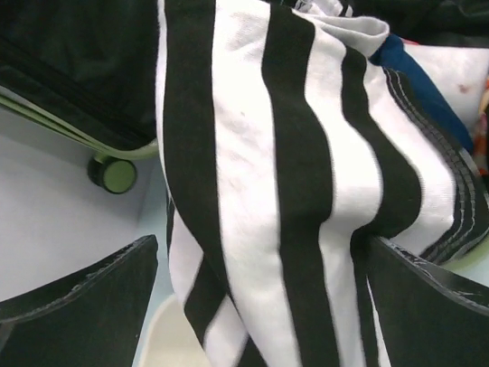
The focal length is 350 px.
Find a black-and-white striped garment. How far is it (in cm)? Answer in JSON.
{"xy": [302, 150], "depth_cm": 11.4}
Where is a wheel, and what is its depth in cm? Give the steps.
Pixel: (113, 174)
Opposite edges: (89, 175), (136, 175)
Apparent span = 136 - 89 = 47 px
Actual span ≈ 6.9 cm
Depth = focal length * actual span / apparent span = 350 * 6.9 / 47 = 51.4 cm
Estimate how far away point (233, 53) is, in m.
0.115
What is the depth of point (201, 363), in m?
0.445
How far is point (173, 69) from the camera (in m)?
0.114
